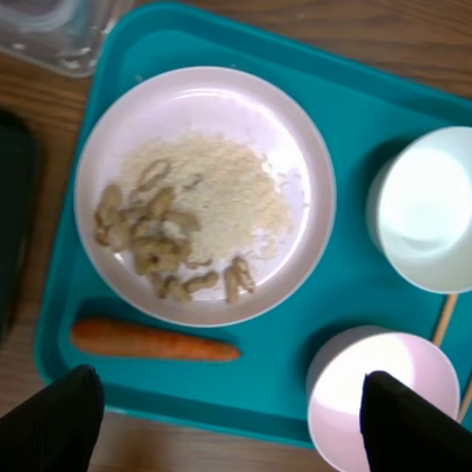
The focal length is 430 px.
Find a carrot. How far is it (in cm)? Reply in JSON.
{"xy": [105, 336], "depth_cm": 30.5}
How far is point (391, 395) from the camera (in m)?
0.08
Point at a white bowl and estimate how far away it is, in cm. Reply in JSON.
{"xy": [449, 203], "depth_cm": 34.7}
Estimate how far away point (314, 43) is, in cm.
32.0
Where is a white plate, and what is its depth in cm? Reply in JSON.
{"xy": [203, 100], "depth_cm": 30.8}
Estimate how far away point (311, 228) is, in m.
0.33
